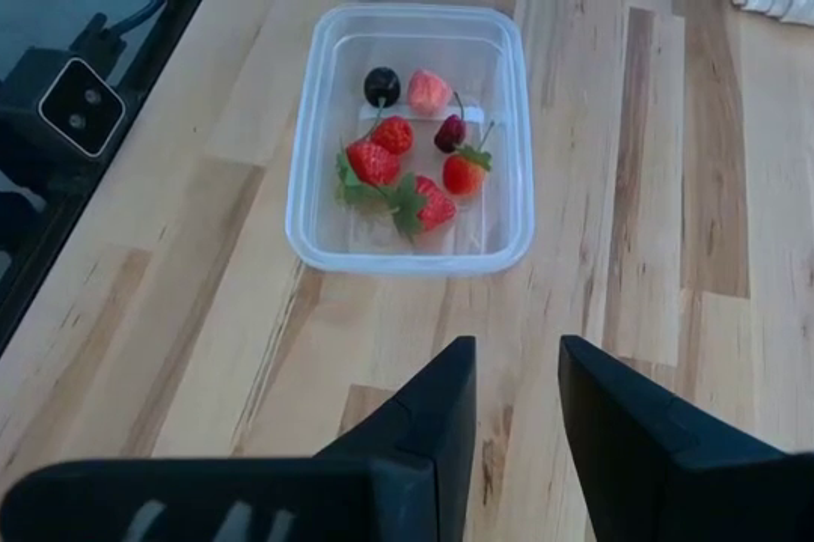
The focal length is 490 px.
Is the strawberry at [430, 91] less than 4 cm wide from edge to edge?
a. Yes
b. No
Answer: a. Yes
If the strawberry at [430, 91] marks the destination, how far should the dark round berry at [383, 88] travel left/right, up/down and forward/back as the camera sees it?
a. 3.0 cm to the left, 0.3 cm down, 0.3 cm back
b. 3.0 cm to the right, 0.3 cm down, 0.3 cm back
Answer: b. 3.0 cm to the right, 0.3 cm down, 0.3 cm back
